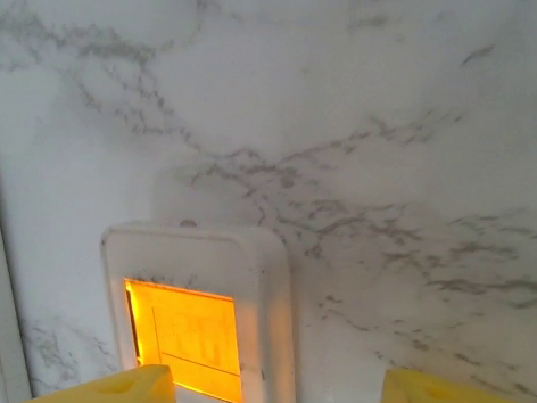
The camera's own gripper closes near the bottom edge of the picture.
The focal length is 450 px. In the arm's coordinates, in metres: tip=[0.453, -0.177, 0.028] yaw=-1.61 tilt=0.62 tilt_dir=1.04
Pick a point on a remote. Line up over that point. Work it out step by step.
Remote: pixel (212, 356)
Where the gripper would land: (296, 377)
Error right in the picture ~ -0.019 m
Error up in the picture ~ 0.002 m
Picture right, in the arm's axes = (cos(yaw), sin(yaw)) = (cos(-1.61), sin(-1.61)) = (-0.039, -0.999)
Picture up, in the arm's axes = (-sin(yaw), cos(yaw)) = (0.999, -0.039)
Move = error right * picture right + error up * picture up = -0.019 * (-0.039, -0.999) + 0.002 * (0.999, -0.039) = (0.003, 0.019) m
Target = tip + move = (0.453, -0.177) + (0.003, 0.019) = (0.456, -0.158) m
Length of the move = sqrt(0.003**2 + 0.019**2) = 0.019 m
Lined up before moving (within 0.02 m)? 0.019 < 0.02, so yes
